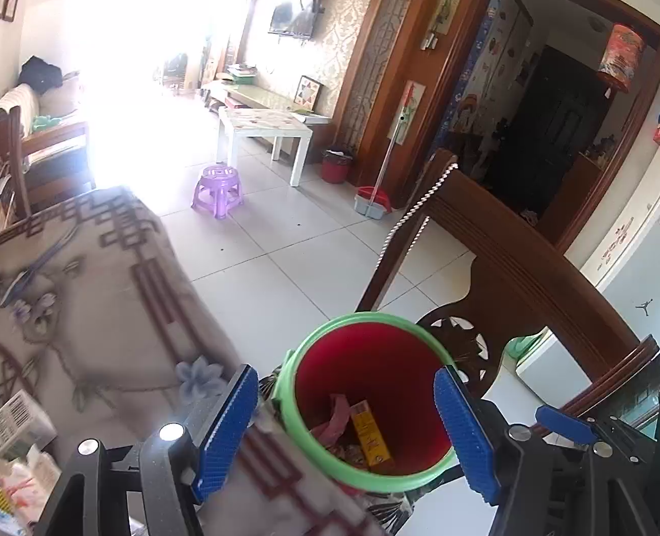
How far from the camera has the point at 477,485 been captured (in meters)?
0.065

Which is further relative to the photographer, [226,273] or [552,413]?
[226,273]

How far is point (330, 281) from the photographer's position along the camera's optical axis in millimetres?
1557

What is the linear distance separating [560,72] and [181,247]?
160.70 inches

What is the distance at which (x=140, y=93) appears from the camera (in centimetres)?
351.0

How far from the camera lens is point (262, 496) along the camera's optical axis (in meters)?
0.220

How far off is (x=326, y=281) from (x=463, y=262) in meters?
1.058

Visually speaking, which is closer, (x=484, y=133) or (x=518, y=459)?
(x=518, y=459)

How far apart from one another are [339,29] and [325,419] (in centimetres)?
276.8

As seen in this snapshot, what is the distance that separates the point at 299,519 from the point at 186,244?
1526 millimetres

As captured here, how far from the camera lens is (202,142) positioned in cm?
251.9

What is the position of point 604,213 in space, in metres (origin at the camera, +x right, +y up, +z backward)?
(1.478, 0.337, -1.188)

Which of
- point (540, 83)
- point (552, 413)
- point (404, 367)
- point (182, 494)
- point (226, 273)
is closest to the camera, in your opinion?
point (182, 494)

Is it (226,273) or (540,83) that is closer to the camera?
(226,273)

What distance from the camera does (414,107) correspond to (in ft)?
6.166

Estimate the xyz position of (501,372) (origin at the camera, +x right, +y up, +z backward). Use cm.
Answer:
(87.1, -52.0, -135.0)

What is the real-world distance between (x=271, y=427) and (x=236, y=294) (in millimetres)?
1129

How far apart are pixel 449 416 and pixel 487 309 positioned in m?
0.356

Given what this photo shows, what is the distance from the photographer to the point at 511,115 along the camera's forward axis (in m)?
2.837

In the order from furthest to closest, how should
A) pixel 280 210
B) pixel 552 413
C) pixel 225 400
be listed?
pixel 280 210, pixel 552 413, pixel 225 400

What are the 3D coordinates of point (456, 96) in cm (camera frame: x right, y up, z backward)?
(86.5, 123.2, -182.8)

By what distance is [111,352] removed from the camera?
11.17 inches

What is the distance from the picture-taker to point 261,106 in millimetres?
2476
